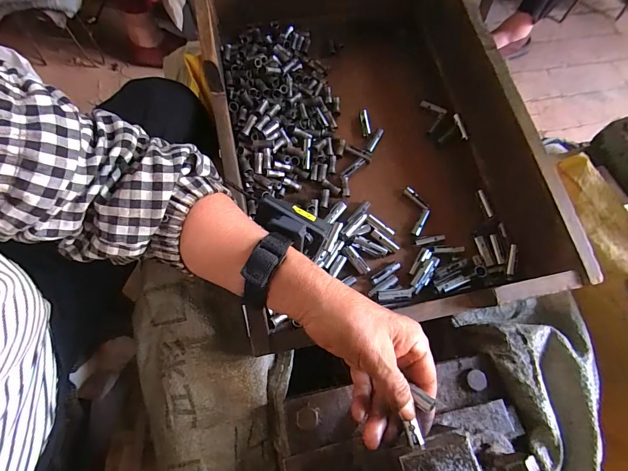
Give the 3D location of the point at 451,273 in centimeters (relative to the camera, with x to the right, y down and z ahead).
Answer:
(15.6, 4.4, 38.6)

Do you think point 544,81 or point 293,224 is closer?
point 293,224

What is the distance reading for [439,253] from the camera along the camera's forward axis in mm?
401

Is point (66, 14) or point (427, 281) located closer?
point (427, 281)

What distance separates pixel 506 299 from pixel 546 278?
0.153 feet

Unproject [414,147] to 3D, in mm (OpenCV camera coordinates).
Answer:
(137, -121, 468)

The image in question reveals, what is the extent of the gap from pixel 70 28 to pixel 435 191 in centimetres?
107.3

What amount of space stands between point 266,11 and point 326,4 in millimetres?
87

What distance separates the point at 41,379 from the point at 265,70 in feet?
1.32

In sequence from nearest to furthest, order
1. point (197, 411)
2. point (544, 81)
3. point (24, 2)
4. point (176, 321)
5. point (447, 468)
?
1. point (447, 468)
2. point (197, 411)
3. point (176, 321)
4. point (24, 2)
5. point (544, 81)

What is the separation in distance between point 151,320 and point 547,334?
422 mm

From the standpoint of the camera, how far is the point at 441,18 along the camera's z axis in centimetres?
52.5

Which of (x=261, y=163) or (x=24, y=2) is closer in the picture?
(x=261, y=163)

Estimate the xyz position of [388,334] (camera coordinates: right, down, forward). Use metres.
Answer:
(0.056, 0.075, 0.258)

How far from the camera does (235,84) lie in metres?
0.43

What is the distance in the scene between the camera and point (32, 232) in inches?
9.53

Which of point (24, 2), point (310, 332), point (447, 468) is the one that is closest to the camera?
point (447, 468)

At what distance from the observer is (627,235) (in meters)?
0.46

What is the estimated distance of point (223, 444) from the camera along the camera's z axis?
0.33 meters

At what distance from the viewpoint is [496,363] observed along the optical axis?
1.093 feet

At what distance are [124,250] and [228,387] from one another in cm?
16.9

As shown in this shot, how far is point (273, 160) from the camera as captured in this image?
40.8 cm

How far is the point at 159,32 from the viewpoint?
3.206 feet
